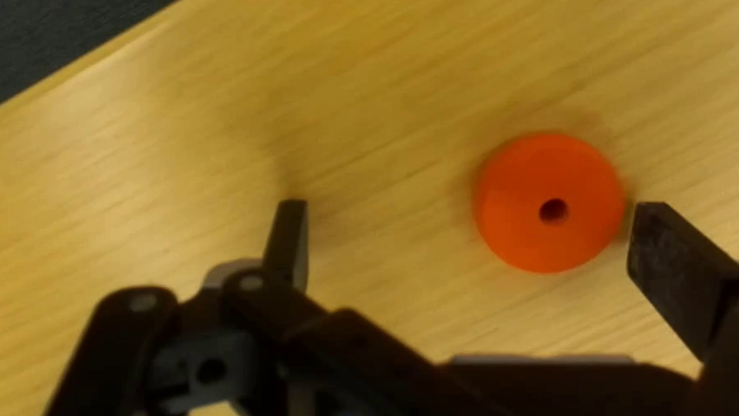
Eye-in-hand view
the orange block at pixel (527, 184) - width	3.7cm
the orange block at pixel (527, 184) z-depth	15.2cm
